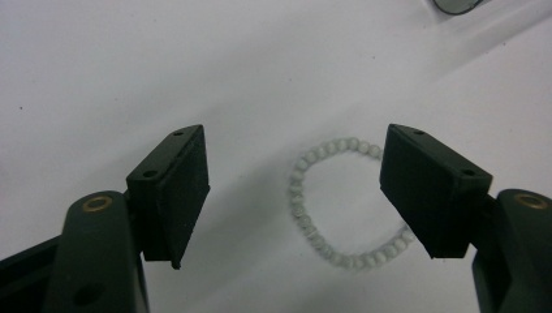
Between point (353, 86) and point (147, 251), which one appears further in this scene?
point (353, 86)

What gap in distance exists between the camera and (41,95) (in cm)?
13.9

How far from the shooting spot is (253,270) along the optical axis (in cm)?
13.5

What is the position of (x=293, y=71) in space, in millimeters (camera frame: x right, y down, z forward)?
(9, -46, 151)

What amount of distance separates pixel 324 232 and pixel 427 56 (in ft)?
0.37

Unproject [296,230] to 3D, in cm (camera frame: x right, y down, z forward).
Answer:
(1.0, 3.6, 13.9)

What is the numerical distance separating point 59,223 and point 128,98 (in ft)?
0.22

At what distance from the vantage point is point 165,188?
0.246 feet

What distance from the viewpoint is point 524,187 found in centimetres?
15.1

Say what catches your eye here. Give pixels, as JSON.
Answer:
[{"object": "bead bracelet", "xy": [345, 210]}]

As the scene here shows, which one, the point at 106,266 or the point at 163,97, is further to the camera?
the point at 163,97

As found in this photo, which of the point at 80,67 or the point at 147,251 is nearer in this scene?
the point at 147,251

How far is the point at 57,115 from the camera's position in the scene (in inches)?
5.46

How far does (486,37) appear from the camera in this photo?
163 mm

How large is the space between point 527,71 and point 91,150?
0.24 m

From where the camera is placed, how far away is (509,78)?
0.16 metres

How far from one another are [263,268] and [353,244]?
1.80 inches

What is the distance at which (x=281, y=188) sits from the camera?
0.465ft
